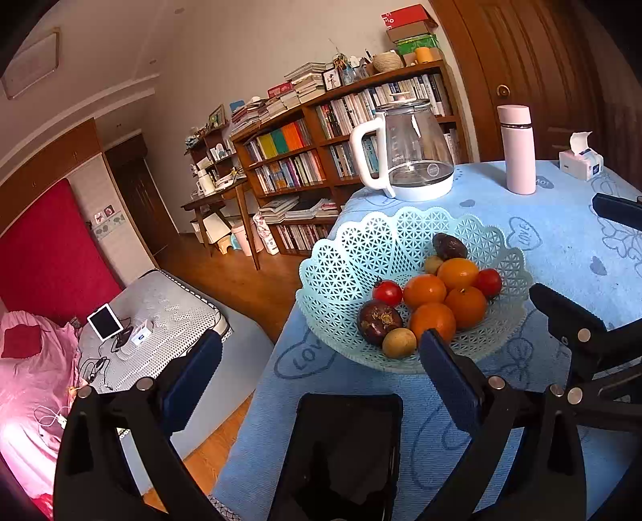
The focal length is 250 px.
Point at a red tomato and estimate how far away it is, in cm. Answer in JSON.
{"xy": [389, 291], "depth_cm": 22.1}
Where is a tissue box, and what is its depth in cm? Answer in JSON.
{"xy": [143, 330], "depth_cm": 96.1}
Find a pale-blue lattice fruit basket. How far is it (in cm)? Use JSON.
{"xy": [384, 247], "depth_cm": 28.9}
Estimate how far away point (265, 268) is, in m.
2.159
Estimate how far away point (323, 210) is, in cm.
167.8
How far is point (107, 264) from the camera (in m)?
2.485
